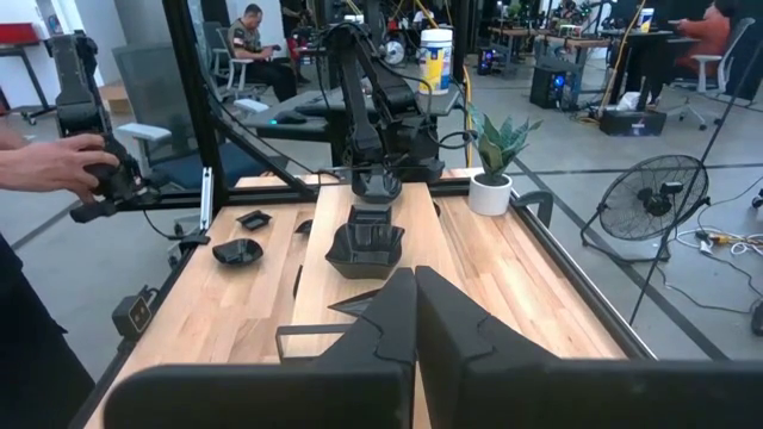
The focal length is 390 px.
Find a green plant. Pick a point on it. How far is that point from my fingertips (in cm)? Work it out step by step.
Where the fingertips would meet: at (416, 283), depth ≈ 10.9 cm
Green plant: at (502, 143), depth ≈ 83.0 cm
Forward = object depth - fingertip depth = 83.0 - 10.9 = 72.1 cm
Right of the fingertips ≈ 25.6 cm
Down from the fingertips ≈ -17.8 cm
Distance = √(forward² + right² + down²) = √(72.1² + 25.6² + (-17.8)²) = 78.6 cm
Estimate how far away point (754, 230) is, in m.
2.435
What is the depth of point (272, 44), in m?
4.739
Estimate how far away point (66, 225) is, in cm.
252.3
